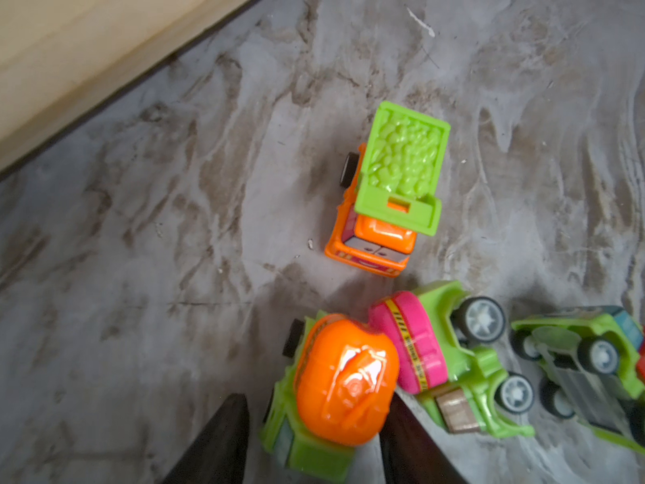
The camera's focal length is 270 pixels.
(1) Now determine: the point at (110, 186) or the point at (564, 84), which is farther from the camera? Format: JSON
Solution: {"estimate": "point at (564, 84)"}
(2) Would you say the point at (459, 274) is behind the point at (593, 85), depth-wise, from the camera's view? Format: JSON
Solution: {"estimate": false}
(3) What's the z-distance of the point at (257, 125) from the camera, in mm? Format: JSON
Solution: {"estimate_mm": 114}
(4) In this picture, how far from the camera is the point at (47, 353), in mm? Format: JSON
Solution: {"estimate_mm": 92}
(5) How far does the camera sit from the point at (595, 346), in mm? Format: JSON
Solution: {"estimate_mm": 87}
